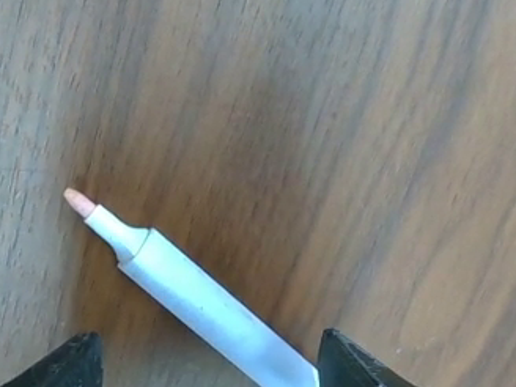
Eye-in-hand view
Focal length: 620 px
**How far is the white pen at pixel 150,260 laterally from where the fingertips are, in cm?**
Left: 1.4 centimeters.

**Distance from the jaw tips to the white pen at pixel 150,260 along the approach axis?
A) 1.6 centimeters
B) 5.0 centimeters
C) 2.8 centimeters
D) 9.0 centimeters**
A

